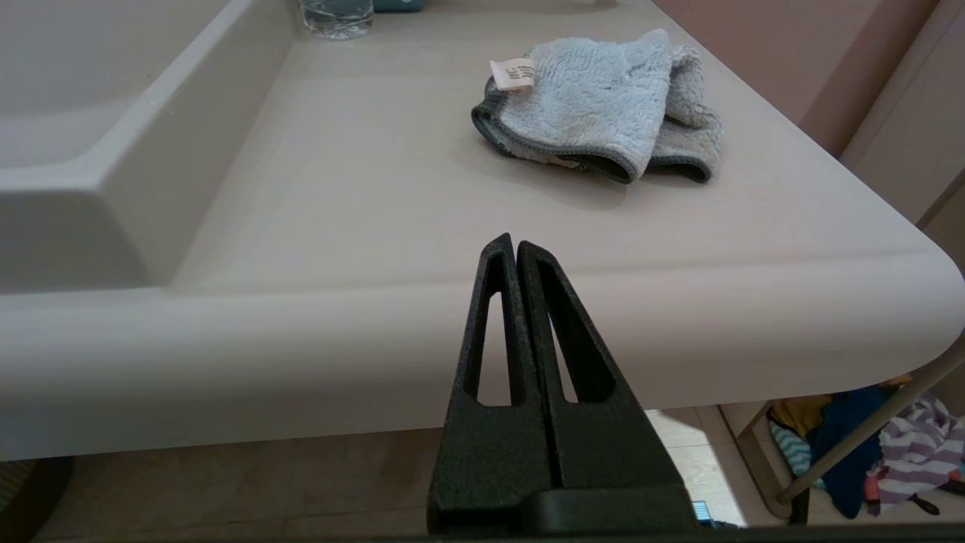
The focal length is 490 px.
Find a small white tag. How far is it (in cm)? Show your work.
Position in the image: (513, 76)
Edge pixels: (492, 77), (534, 77)
Apparent span = 534 - 492 = 42 px
True span ≈ 2.4 cm
Distance from the camera = focal length × true span / apparent span = 490 × 2.4 / 42 = 28.0 cm
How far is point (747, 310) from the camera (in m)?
0.216
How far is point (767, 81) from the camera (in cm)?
65.3
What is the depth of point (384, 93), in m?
0.364
